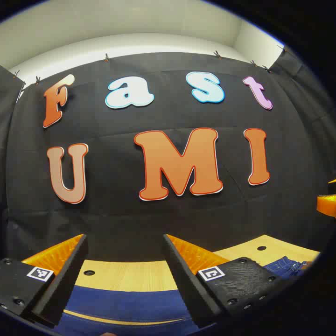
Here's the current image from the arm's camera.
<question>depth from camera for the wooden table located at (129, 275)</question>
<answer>54.4 cm</answer>
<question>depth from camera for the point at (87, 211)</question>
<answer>65.6 cm</answer>
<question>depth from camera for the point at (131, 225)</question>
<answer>68.8 cm</answer>
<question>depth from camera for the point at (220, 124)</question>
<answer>64.9 cm</answer>
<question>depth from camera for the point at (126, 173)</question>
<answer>66.5 cm</answer>
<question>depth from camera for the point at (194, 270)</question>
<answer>7.8 cm</answer>
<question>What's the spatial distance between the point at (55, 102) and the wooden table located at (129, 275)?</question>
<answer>122.7 cm</answer>
